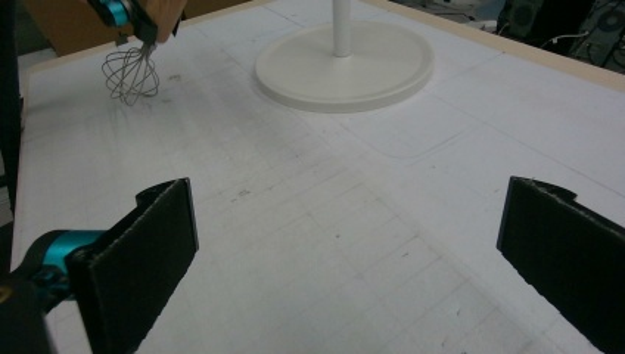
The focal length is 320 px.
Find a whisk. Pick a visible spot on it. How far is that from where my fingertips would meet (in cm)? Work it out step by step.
Where the fingertips would meet: pixel (337, 195), depth ≈ 11.2 cm
Whisk: pixel (128, 70), depth ≈ 43.8 cm
Ahead = object depth − fingertip depth = 43.8 − 11.2 = 32.6 cm
Right of the fingertips ≈ -26.1 cm
Down from the fingertips ≈ -15.3 cm
Distance = √(ahead² + right² + down²) = √(32.6² + (-26.1)² + (-15.3)²) = 44.5 cm
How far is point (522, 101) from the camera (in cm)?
29.7
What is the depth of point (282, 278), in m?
0.195
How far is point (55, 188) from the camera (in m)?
0.278
